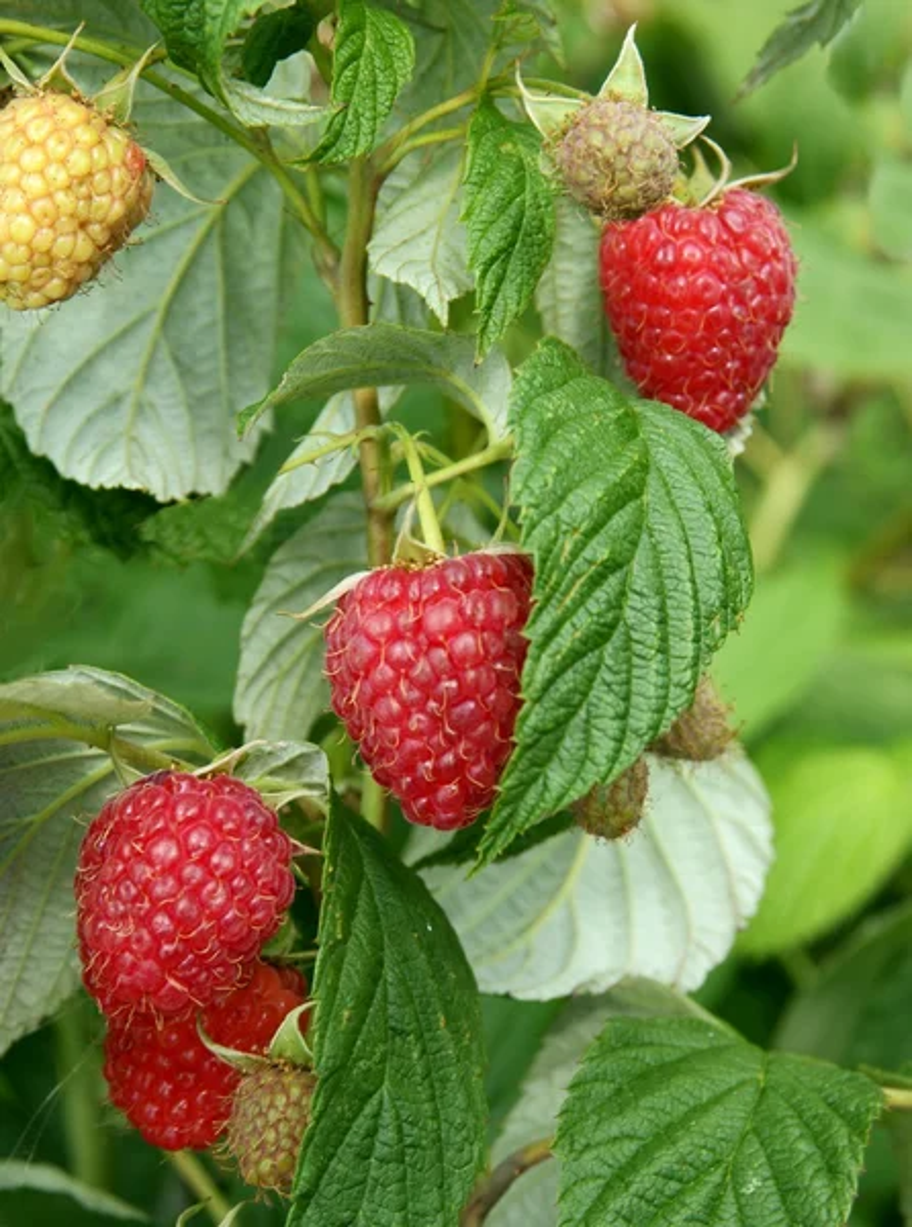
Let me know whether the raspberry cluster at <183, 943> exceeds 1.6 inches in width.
Nope.
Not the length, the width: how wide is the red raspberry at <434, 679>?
0.7 inches.
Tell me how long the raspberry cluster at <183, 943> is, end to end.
1.4 inches.
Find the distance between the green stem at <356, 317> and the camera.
10.8 inches.
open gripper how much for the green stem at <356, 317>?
0.1 inches.
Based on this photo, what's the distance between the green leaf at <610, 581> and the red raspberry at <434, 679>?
0.8 inches.
